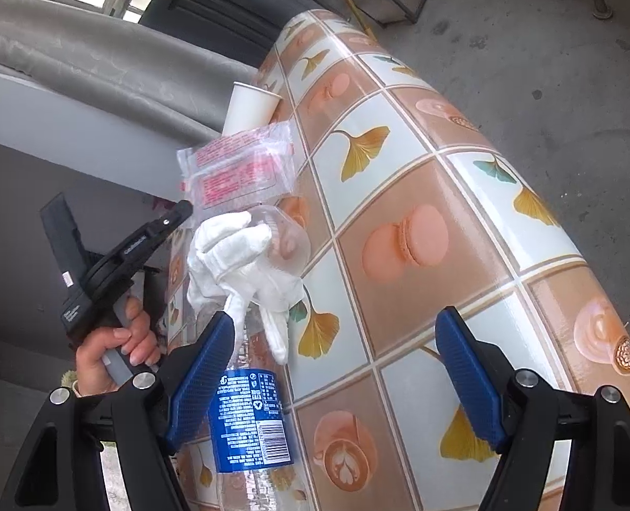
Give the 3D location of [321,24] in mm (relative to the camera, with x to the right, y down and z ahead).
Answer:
(5, -350, 401)

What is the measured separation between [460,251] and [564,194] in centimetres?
53.3

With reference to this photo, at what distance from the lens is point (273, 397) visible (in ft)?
0.727

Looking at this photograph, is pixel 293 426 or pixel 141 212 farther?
pixel 141 212

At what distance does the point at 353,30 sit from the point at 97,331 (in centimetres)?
47.6

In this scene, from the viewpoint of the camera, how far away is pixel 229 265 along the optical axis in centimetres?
21.0

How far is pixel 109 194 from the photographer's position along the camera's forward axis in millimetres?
1741

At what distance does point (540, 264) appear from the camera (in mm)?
125

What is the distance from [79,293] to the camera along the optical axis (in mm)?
211

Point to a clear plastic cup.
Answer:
[286,237]

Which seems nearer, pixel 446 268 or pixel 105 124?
pixel 446 268

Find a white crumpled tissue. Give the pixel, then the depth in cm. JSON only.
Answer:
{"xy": [241, 264], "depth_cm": 21.1}

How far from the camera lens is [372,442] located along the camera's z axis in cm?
16.3

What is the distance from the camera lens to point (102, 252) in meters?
2.072

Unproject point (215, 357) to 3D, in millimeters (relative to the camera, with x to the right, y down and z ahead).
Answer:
(-32, 33, 98)

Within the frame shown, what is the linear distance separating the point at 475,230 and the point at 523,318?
5.3cm

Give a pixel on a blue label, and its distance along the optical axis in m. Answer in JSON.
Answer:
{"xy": [251, 427], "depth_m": 0.196}

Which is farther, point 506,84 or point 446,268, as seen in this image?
point 506,84

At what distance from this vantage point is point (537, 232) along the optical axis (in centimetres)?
13.5

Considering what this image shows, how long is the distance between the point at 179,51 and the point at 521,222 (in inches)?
38.67
